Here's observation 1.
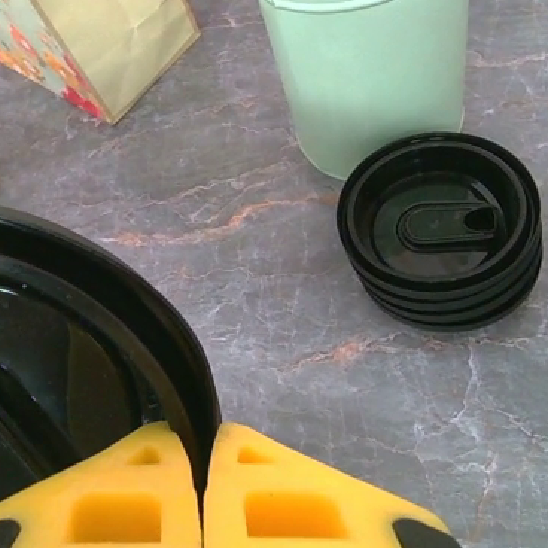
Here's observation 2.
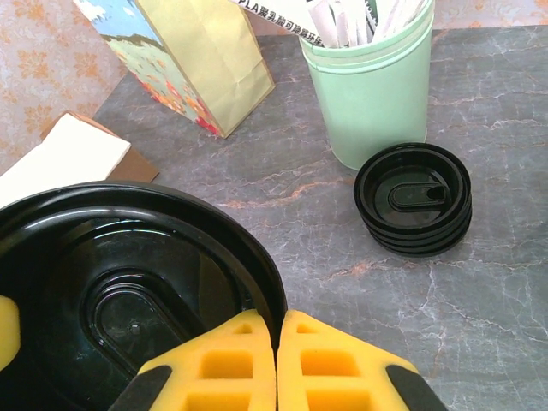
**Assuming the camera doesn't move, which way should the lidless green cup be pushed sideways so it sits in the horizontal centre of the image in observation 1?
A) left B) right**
A

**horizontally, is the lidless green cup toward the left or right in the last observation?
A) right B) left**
A

